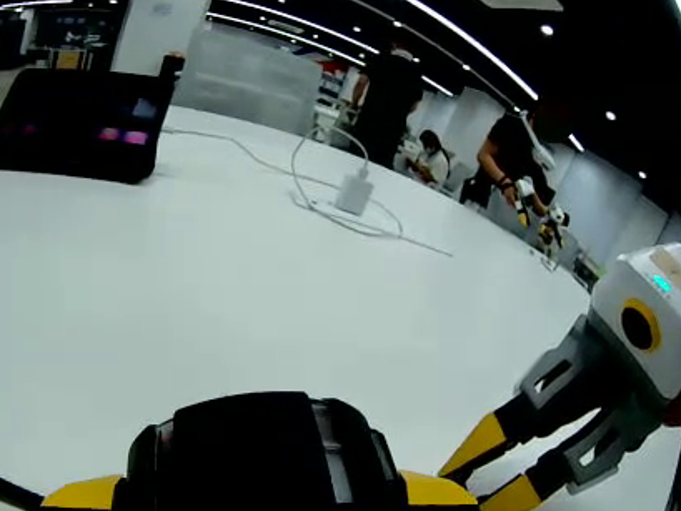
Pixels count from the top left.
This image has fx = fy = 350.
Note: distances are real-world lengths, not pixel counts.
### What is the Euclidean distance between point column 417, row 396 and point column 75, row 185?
15.7 in

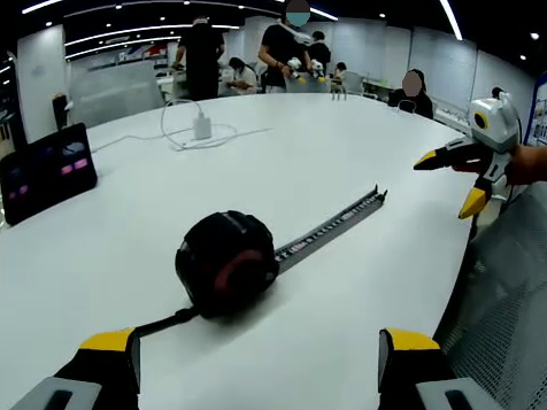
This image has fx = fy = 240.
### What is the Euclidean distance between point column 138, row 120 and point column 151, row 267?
32.3 in

